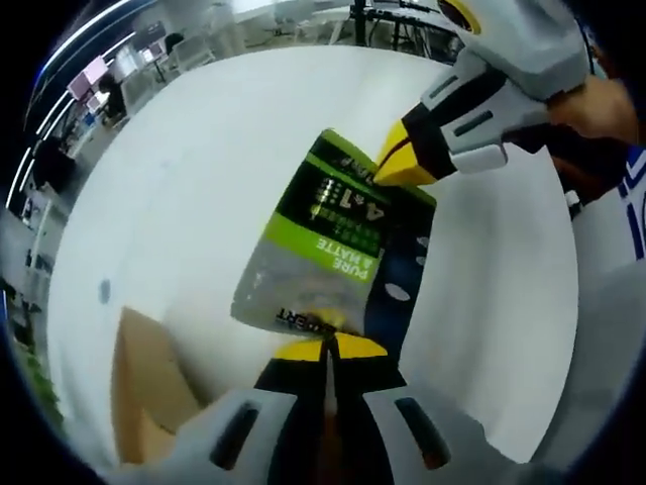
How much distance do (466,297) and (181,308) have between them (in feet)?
0.803

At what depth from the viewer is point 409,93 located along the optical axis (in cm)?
25.2

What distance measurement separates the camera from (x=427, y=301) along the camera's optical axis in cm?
14.3

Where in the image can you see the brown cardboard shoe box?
[141,394]

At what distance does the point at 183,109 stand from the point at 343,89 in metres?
0.347

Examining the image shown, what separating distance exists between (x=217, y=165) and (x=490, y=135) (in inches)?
10.16

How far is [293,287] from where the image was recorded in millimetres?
124

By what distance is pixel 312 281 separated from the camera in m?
0.128

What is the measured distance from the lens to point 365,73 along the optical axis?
287 millimetres

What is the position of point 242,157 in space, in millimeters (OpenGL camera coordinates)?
(-100, 95, -215)

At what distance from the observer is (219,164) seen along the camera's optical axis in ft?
0.709

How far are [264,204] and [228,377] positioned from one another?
153 mm

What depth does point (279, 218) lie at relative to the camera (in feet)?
0.425

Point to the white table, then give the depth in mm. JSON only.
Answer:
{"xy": [202, 172], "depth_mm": 215}

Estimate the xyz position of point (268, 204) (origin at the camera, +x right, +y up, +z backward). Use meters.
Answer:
(-0.056, 0.033, -0.186)

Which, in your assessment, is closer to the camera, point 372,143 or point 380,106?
point 372,143

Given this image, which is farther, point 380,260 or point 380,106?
point 380,106

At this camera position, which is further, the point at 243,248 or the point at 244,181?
the point at 244,181

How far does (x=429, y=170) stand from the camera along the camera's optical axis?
113mm
